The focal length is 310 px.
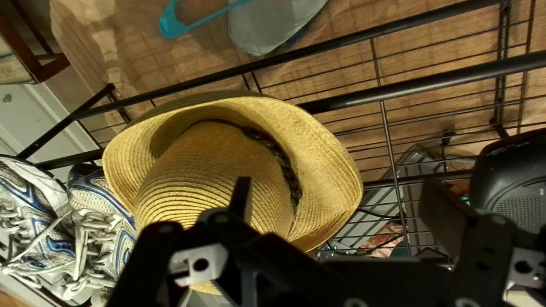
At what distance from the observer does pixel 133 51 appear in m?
0.666

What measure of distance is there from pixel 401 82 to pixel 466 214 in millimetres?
189

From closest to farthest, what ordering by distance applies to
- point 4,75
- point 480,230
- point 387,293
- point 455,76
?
point 387,293 < point 480,230 < point 455,76 < point 4,75

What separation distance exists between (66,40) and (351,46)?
1.973 feet

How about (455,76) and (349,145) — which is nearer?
(455,76)

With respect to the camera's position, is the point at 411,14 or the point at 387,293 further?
the point at 411,14

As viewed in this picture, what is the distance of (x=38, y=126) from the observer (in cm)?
168.4

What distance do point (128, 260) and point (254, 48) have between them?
0.557 metres

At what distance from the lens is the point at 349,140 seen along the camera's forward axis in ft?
2.286

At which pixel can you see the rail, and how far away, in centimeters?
(362,97), 29.6 centimeters

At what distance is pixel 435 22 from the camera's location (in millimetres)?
523

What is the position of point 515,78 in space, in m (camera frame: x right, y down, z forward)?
(0.424, -0.134, 0.551)

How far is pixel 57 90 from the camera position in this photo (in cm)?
178.5

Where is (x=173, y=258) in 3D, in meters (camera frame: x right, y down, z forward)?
(-0.032, 0.033, 0.099)

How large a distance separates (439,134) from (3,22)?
1437 mm

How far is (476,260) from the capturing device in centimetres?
8.7

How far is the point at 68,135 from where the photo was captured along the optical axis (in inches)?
71.84

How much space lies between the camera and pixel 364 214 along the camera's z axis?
0.812 m
